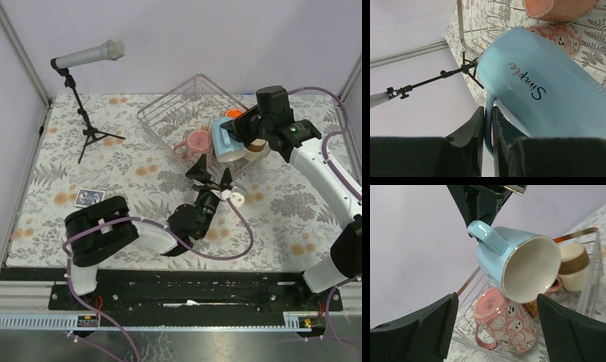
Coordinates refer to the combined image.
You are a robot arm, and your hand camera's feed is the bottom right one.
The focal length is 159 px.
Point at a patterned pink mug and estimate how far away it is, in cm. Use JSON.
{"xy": [504, 323], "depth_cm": 26.7}
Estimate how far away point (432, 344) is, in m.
0.093
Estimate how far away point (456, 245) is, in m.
0.578
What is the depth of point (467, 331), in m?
0.529
